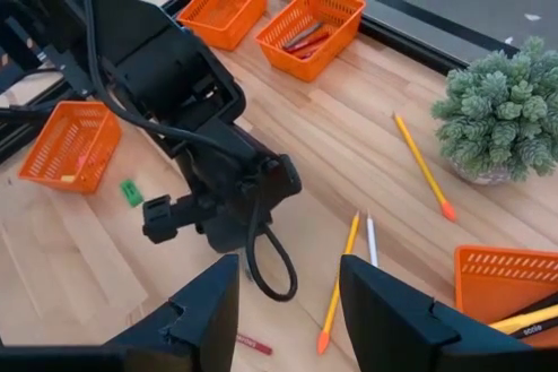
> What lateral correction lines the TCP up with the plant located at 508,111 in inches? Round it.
About 9 inches to the right.
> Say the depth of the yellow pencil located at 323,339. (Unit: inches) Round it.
It's roughly 16 inches from the lens.
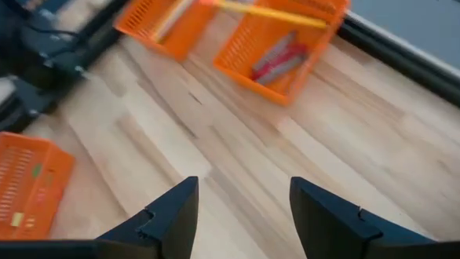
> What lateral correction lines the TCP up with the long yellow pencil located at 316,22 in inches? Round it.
About 5 inches to the right.
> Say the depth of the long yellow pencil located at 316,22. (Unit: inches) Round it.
It's roughly 14 inches from the lens.
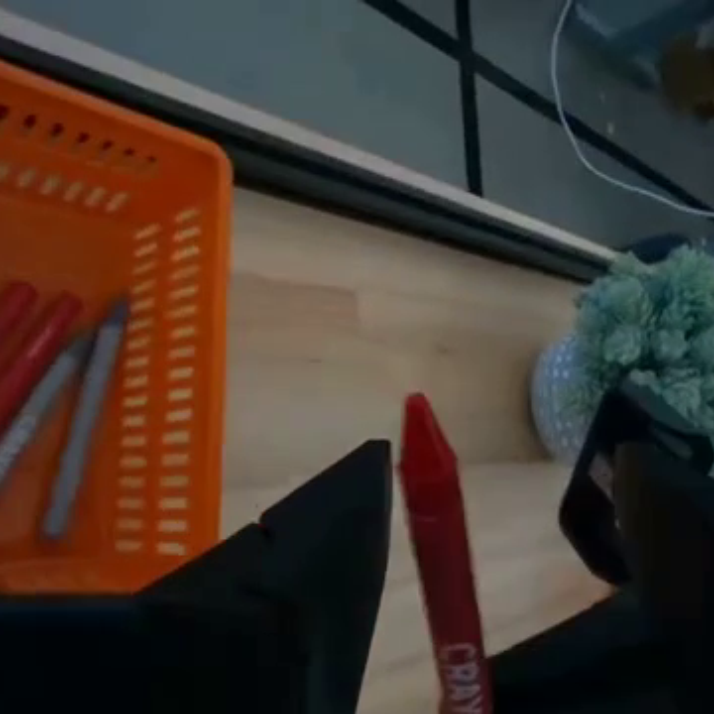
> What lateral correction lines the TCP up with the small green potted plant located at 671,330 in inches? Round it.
About 4 inches to the right.
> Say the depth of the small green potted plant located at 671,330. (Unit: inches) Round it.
It's roughly 14 inches from the lens.
